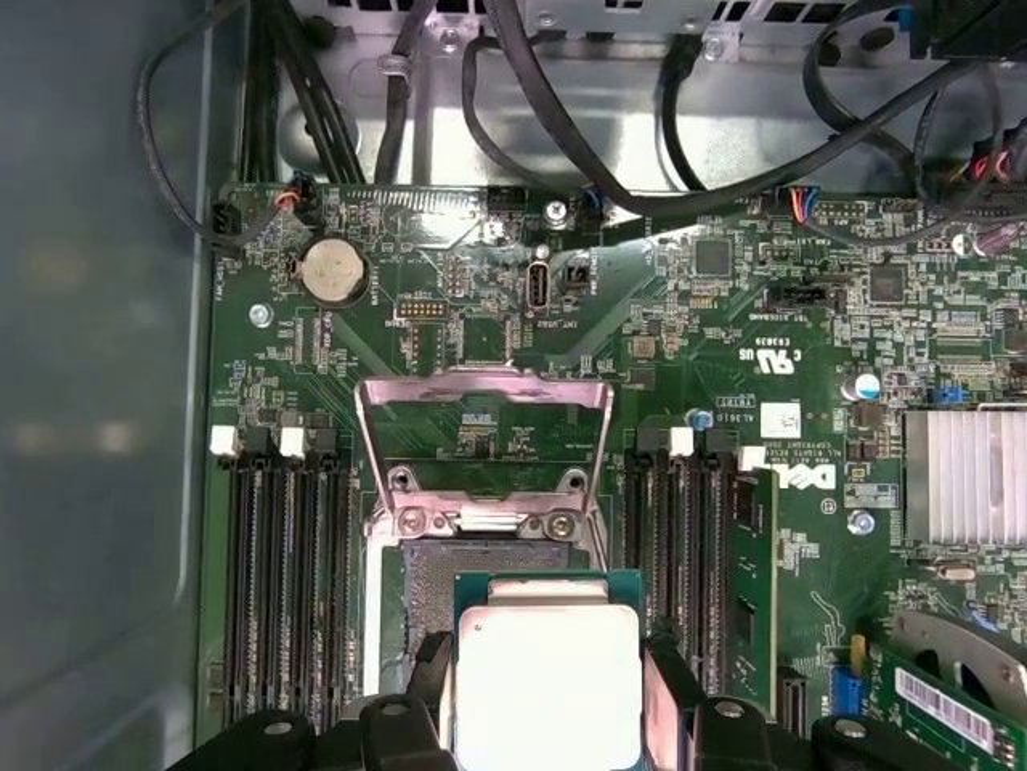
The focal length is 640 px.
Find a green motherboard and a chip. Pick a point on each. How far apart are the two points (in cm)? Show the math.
Green motherboard: pixel (732, 328), depth ≈ 20.8 cm
Chip: pixel (711, 252), depth ≈ 20.9 cm
Gap in the image plane ≈ 2.6 cm
Depth gap = 20.9 − 20.8 = 0.1 cm
Distance = √(gap in the image plane² + depth gap²) = √(2.6² + 0.1²) = 2.6 cm
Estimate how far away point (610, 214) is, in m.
0.209
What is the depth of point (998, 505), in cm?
19.9
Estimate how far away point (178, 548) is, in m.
0.192
